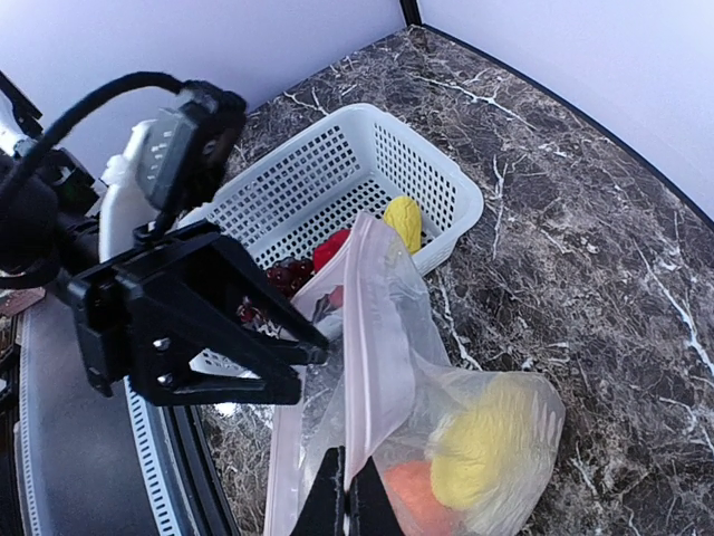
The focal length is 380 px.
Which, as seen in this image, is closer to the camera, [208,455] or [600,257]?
[600,257]

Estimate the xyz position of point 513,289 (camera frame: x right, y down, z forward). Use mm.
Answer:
(190, 24, 406)

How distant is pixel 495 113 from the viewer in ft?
1.779

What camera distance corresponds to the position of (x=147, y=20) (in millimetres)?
561

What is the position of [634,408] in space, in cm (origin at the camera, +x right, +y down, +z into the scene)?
(29.5, 14.3, 29.8)

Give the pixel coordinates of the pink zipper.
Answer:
(374,336)

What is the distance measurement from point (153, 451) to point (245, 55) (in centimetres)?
76.2

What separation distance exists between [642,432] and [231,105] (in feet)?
1.444

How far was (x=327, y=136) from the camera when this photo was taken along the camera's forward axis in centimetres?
49.8

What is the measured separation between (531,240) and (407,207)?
6.20 inches

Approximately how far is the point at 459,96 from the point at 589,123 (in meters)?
0.224

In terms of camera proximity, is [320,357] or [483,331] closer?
[320,357]

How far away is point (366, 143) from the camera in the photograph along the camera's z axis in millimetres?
507

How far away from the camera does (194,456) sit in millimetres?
425

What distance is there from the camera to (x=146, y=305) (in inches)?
5.48

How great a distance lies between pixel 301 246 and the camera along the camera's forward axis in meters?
0.523

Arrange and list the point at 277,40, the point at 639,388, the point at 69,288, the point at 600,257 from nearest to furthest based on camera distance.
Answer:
the point at 69,288
the point at 639,388
the point at 600,257
the point at 277,40

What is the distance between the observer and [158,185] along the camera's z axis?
0.454 ft
